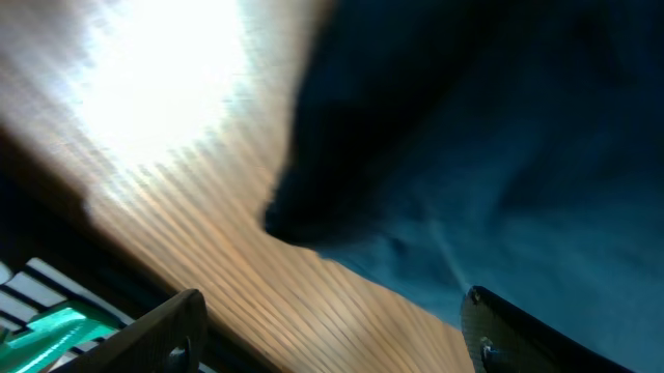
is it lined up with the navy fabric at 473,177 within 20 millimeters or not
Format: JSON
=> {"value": false}
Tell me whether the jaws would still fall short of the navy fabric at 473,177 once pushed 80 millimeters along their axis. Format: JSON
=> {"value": false}
